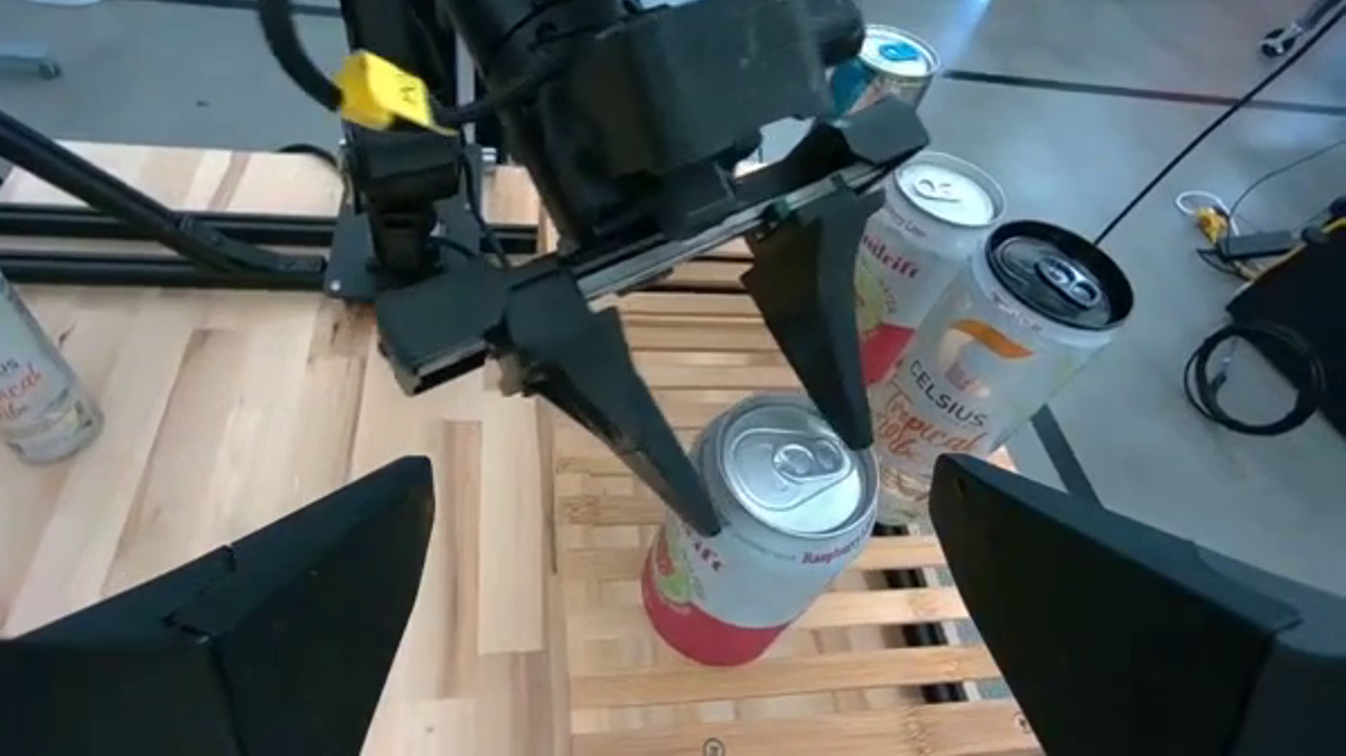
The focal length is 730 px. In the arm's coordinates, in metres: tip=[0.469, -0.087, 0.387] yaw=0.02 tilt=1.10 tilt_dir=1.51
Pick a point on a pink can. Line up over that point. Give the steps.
Pink can: pixel (775, 555)
Spot straight below the gripper: below the image
Error right in the image ≈ 0.053 m
Error up in the image ≈ 0.045 m
Image right, in the arm's axes = (cos(yaw), sin(yaw)) = (cos(0.02), sin(0.02)) = (1.000, 0.020)
Image up, in the arm's axes = (-sin(yaw), cos(yaw)) = (-0.020, 1.000)
Move = error right · image right + error up · image up = 0.053 · (1.000, 0.020) + 0.045 · (-0.020, 1.000) = (0.052, 0.046) m
Target = tip + move = (0.469, -0.087) + (0.052, 0.046) = (0.521, -0.041) m
Distance to move = √(0.052² + 0.046²) = 0.069 m
Already lined up (within 0.02 m)? 0.069 ≥ 0.02, so no
